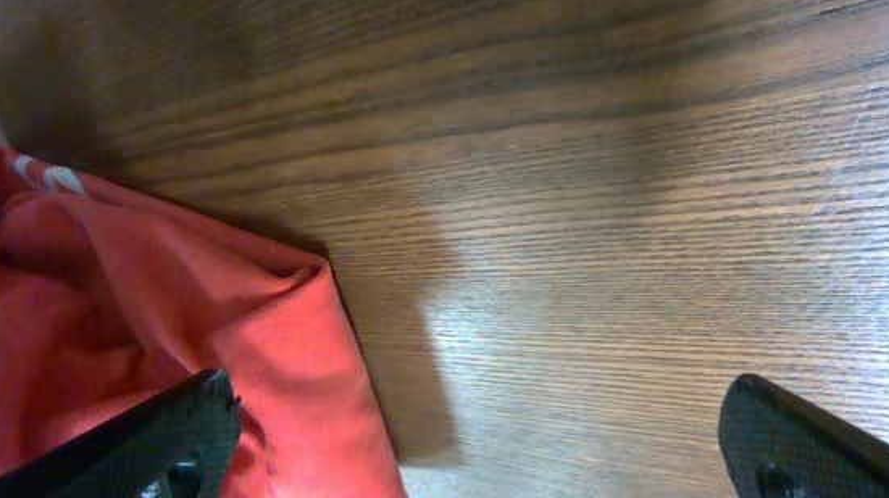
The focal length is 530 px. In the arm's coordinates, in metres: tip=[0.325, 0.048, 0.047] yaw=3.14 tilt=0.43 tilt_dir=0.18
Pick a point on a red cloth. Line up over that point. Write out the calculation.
Red cloth: at (131, 295)
Going straight down, the gripper lands at: (569, 241)
Offset right in the image ≈ -0.148 m
Offset up in the image ≈ -0.042 m
Image right, in the arm's axes = (cos(yaw), sin(yaw)) = (cos(3.14), sin(3.14)) = (-1.000, 0.002)
Image up, in the arm's axes = (-sin(yaw), cos(yaw)) = (-0.002, -1.000)
Move = offset right × image right + offset up × image up = -0.148 × (-1.000, 0.002) + (-0.042) × (-0.002, -1.000) = (0.148, 0.042) m
Target = tip + move = (0.325, 0.048) + (0.148, 0.042) = (0.473, 0.090) m
Distance to move = √(0.148² + 0.042²) = 0.154 m
Lined up before moving (within 0.02 m)? 0.154 ≥ 0.02, so no
